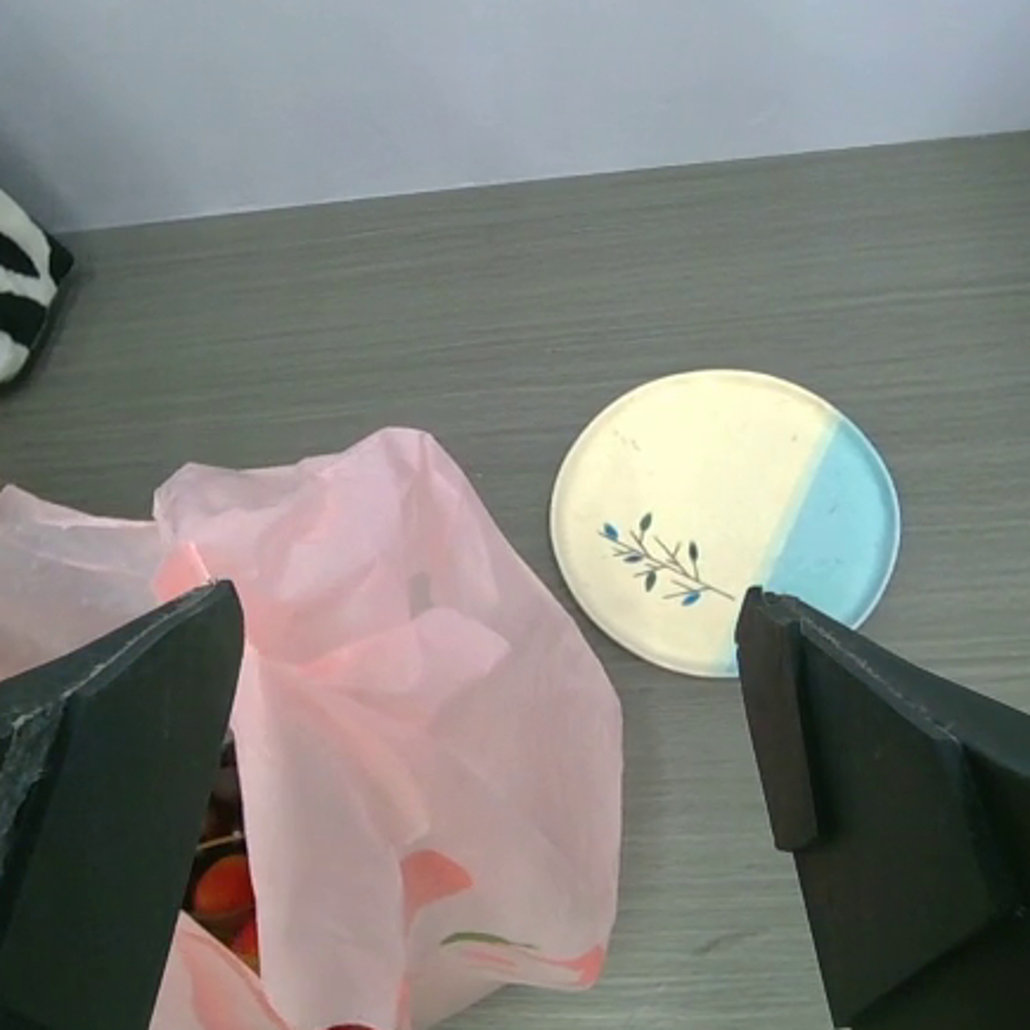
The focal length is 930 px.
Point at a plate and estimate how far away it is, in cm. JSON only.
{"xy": [718, 484], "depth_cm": 58.2}
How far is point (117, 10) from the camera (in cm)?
61.7
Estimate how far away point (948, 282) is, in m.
0.634
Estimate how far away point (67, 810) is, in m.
0.094
